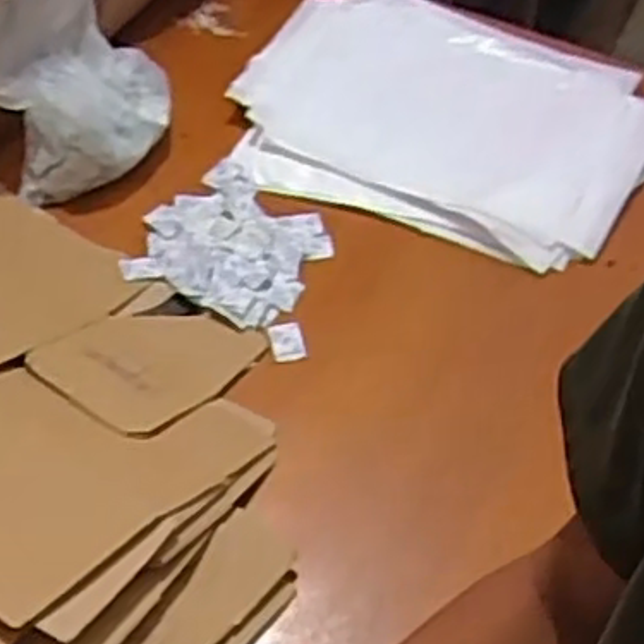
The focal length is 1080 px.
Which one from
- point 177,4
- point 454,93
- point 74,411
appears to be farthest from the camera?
point 177,4

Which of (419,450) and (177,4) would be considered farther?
(177,4)

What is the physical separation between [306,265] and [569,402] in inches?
24.53

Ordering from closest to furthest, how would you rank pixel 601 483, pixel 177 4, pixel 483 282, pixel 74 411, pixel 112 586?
pixel 601 483
pixel 112 586
pixel 74 411
pixel 483 282
pixel 177 4

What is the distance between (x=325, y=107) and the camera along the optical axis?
1185 millimetres

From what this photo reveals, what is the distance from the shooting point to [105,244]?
1076mm

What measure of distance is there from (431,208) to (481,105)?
191 millimetres

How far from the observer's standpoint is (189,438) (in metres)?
0.888

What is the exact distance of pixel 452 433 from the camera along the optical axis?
956 millimetres

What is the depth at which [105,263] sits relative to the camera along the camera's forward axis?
1.048 m

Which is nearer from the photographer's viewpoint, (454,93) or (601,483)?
(601,483)

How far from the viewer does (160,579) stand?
780 millimetres

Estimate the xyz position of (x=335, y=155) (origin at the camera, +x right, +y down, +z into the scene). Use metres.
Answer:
(0.013, -0.173, 1.149)

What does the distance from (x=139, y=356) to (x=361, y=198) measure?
0.306 metres

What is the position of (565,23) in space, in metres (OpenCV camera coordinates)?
(0.505, -0.618, 2.341)

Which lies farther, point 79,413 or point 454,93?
point 454,93

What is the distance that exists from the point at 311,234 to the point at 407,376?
0.615ft

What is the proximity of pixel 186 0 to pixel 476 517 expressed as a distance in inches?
31.05

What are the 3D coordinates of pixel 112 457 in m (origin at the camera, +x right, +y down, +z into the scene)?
(-0.166, 0.107, 0.840)

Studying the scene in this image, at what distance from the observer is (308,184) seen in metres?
1.120

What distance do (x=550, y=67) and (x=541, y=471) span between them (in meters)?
0.524

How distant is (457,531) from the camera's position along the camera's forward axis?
882mm

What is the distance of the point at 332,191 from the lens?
112.0 centimetres
